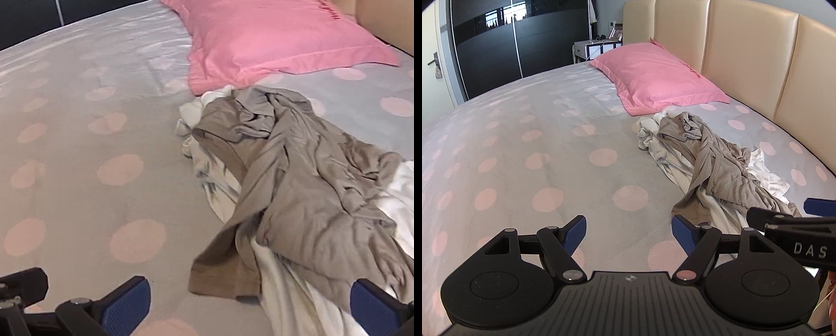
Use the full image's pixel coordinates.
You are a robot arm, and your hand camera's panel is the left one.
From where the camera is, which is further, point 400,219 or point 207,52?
point 207,52

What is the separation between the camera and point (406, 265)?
27.4 centimetres

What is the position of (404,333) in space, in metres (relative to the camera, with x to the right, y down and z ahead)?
(0.045, 0.038, 0.065)

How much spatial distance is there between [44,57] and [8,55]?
1.091ft

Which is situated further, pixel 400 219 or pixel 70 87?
pixel 70 87

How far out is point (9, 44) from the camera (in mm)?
2122

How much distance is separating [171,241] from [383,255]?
0.24m

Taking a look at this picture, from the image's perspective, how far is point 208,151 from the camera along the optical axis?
0.44m

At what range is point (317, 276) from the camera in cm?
28.7

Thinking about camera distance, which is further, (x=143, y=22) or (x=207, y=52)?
(x=143, y=22)

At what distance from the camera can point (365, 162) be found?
16.92 inches

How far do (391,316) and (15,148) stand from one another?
2.318 feet

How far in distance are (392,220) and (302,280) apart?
155mm

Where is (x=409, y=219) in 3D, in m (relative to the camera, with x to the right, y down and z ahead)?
(0.238, 0.058, 0.362)

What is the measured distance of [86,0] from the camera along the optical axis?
215.7cm

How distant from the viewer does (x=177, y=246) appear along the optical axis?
40.0 centimetres

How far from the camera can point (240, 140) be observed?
0.41 m

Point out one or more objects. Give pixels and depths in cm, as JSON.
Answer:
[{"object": "grey shirt", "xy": [304, 202], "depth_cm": 32.8}]
